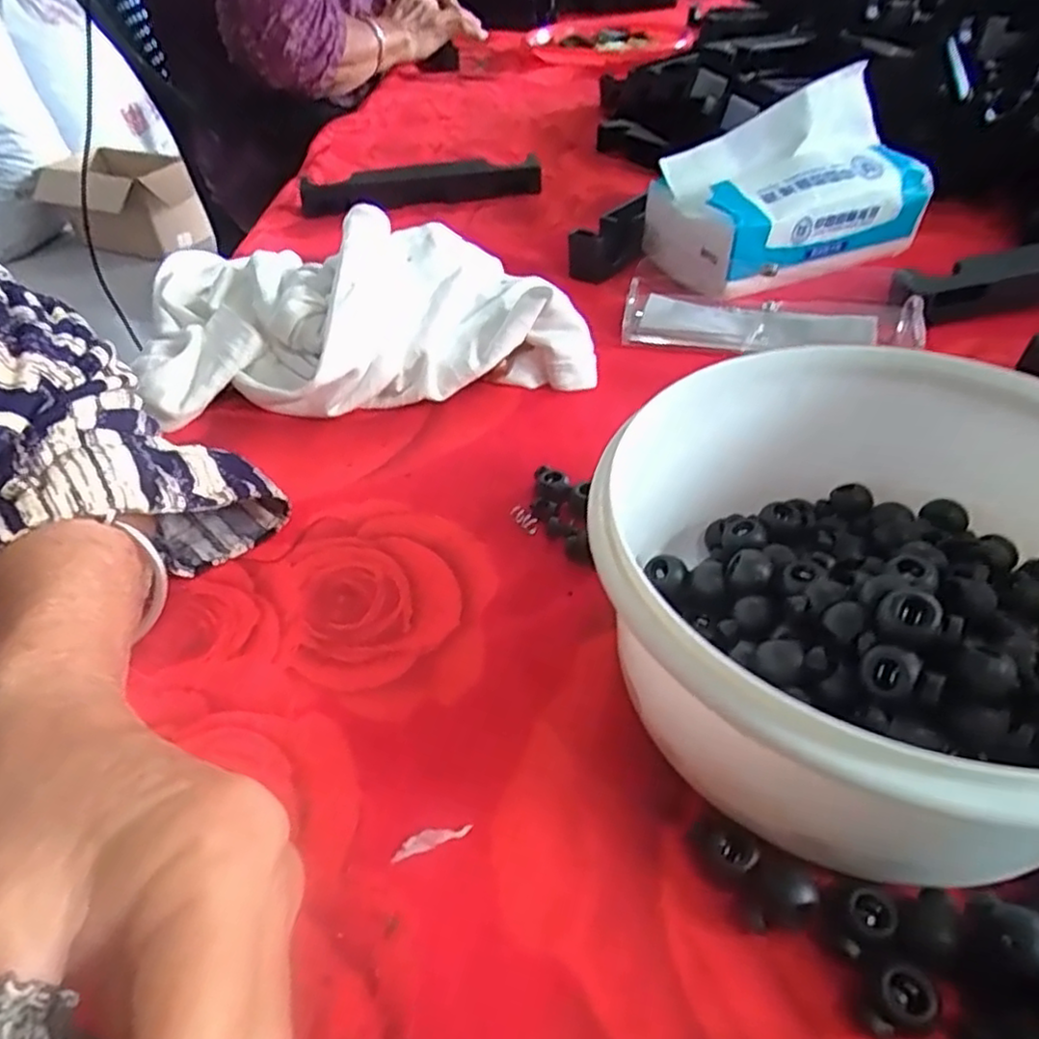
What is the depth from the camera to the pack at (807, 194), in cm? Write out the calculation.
Opposite edges: (667, 276), (906, 155)
Actual size across the view ≈ 16.6 cm
Apparent size = √((906 − 667)² + (276 − 155)²) = 268 px
Focal length ≈ 700 px
Distance from the camera = focal length × actual size / apparent size = 700 × 16.6 / 268 = 43.4 cm
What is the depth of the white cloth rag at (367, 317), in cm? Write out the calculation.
Opposite edges: (134, 363), (583, 317)
Actual size across the view ≈ 25.4 cm
Apparent size = √((583 − 134)² + (363 − 317)²) = 451 px
Distance from the camera = focal length × actual size / apparent size = 700 × 25.4 / 451 = 39.4 cm
